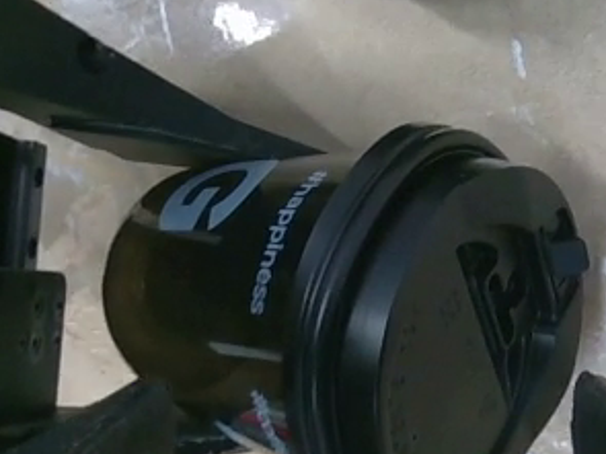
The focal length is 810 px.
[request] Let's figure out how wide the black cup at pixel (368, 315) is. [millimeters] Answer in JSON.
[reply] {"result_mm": 101}
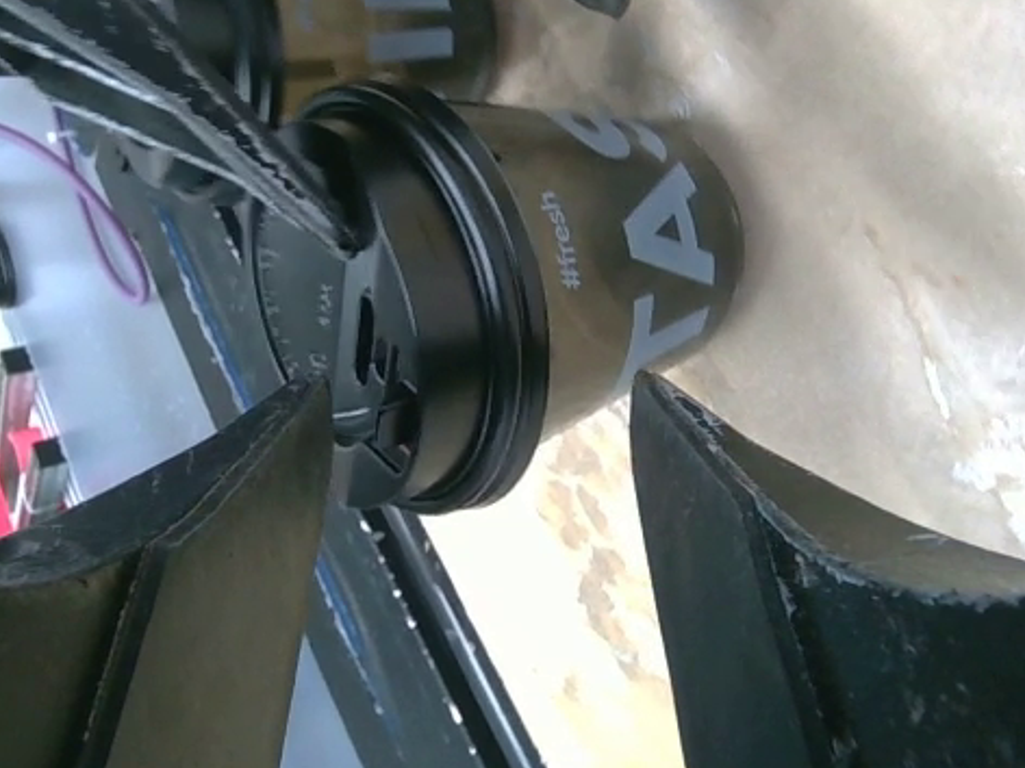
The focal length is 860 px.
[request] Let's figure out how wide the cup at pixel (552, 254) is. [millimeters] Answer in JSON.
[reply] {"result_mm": 106}
